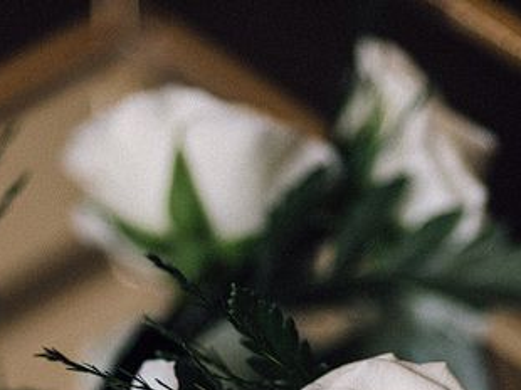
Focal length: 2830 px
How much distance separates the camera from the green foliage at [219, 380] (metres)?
0.429 metres
